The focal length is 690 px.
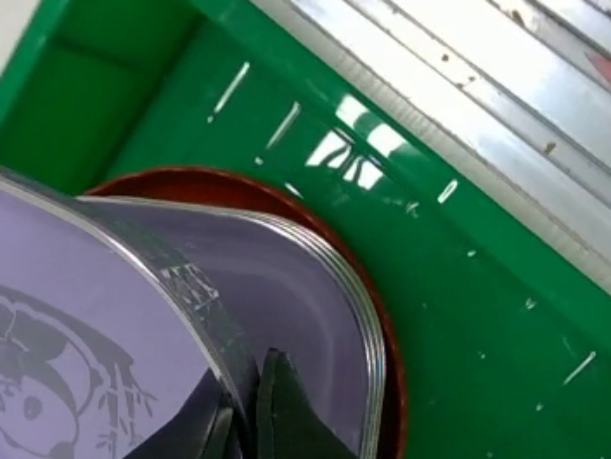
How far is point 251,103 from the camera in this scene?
0.890 feet

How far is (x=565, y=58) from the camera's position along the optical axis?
0.811 feet

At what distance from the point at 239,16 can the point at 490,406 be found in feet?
0.517

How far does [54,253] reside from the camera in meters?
0.161

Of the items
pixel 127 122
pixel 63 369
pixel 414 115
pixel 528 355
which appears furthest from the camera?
pixel 127 122

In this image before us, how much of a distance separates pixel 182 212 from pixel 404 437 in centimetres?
10.6

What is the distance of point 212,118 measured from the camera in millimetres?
277

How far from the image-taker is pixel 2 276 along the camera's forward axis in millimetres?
169

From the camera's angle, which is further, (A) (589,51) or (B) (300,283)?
(A) (589,51)

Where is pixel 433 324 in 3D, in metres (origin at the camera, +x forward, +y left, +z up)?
(0.251, -0.047, -0.035)

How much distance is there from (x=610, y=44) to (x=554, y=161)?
0.043 meters

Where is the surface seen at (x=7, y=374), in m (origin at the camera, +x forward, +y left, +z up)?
(0.178, 0.080, -0.039)

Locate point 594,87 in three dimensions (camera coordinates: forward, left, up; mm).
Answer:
(245, -100, 49)

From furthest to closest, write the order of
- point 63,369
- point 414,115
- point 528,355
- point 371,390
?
point 414,115, point 528,355, point 371,390, point 63,369

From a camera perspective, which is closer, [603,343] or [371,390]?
[603,343]

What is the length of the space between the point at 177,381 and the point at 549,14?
18.3 cm

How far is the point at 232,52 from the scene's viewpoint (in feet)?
0.895

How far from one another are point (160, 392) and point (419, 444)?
5.04 inches

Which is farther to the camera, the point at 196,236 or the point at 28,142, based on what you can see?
the point at 28,142

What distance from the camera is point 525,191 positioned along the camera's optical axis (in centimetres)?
25.1

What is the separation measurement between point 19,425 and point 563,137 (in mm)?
202

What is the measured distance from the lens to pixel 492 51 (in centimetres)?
25.4

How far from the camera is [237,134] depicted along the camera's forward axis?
0.898 feet
